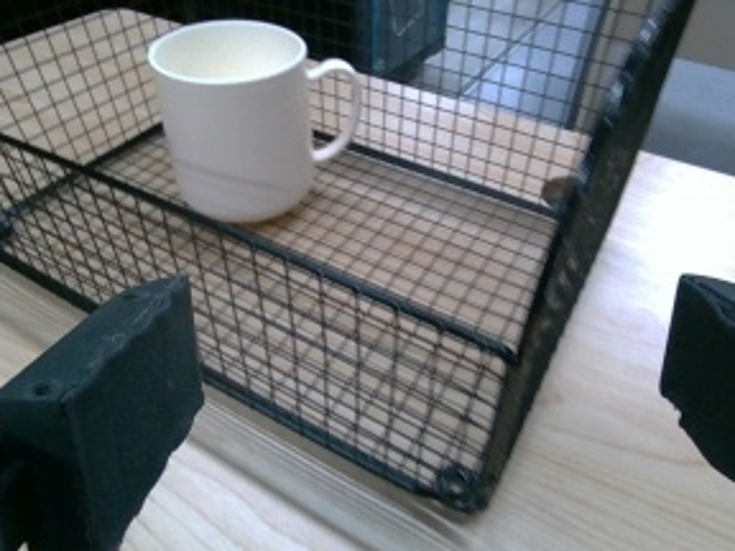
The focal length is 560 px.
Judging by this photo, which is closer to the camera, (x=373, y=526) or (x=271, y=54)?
(x=373, y=526)

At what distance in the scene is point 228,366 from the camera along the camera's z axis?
0.267m

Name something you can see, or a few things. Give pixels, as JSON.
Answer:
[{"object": "basket", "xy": [356, 294]}]

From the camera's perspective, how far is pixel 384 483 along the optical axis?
225mm

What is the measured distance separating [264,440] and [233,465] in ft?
0.052

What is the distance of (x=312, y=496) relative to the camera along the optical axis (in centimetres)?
22.1

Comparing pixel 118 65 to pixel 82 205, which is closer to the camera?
pixel 82 205

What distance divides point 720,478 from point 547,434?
7.1 cm

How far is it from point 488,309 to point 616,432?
0.084 m

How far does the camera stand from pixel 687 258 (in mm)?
319

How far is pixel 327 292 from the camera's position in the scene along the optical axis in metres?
0.299

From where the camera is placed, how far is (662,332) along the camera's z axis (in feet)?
0.919

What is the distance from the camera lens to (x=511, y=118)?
17.35 inches

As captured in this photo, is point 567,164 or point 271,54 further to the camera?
point 567,164

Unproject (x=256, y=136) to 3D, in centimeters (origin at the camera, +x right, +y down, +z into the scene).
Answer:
(-5.7, -7.2, 28.7)

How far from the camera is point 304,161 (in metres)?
0.320

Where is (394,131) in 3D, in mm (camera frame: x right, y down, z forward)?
(21, -110, 420)

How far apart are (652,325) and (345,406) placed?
164 mm
